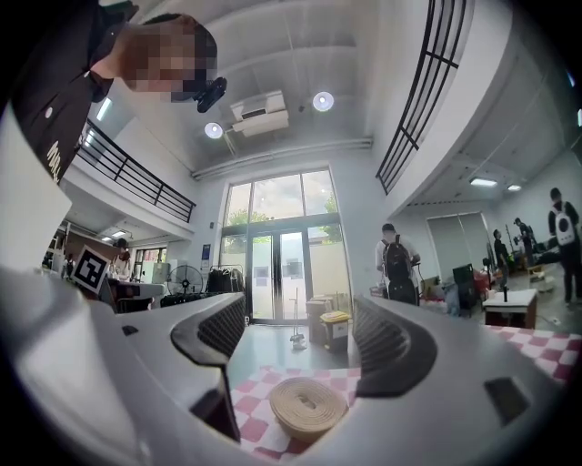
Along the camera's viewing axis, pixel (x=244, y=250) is 3.7 meters out.
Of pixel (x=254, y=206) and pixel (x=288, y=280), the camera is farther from pixel (x=254, y=206).
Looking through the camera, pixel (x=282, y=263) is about 3.4 meters away.
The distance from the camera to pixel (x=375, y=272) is 2.7 meters.
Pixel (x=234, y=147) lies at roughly 3.9 meters from the camera.
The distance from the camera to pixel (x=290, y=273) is 3.3 meters.
